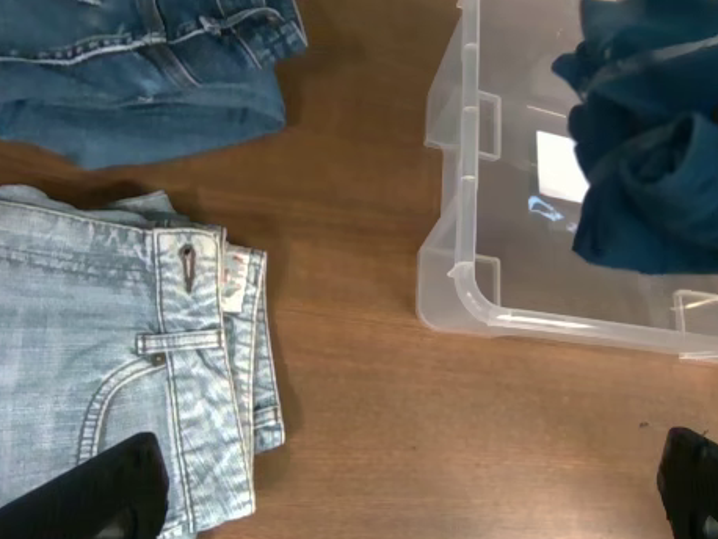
Does reaching the container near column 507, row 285 mean moving the hand left or right?
Answer: right
Align with the jeans near column 113, row 79: left or right?
Answer: left
how far till the fingertips are even with the jeans near column 113, row 79
Give it in cm. Digits only.
Answer: 28.6
How far in front of the end effector tip, along its axis, is the container in cm? Digits only.
Answer: 33.9
Wrist camera view: which way, up or down, to aim the gripper at the jeans near column 113, row 79?
Answer: up
